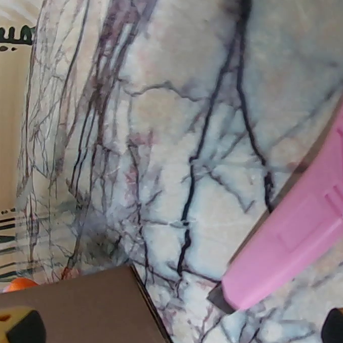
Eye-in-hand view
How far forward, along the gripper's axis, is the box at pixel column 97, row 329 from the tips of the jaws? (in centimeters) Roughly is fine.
About 6 centimeters.
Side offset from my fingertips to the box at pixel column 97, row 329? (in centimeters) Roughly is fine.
Left 7 centimeters.
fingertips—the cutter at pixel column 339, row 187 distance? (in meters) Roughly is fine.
About 0.07 meters.
